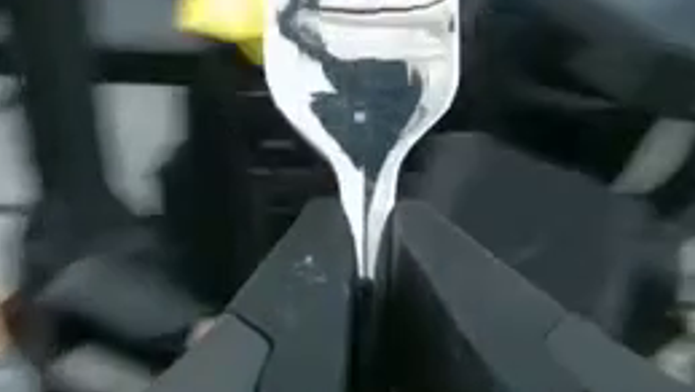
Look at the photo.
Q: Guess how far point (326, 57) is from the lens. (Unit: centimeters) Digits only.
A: 11.0
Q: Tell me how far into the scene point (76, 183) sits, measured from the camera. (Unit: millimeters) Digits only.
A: 456
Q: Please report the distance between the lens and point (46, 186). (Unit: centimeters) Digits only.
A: 45.8
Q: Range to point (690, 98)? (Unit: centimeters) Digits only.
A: 22.7
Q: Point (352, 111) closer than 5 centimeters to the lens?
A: No.
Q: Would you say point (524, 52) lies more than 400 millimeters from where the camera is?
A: No.
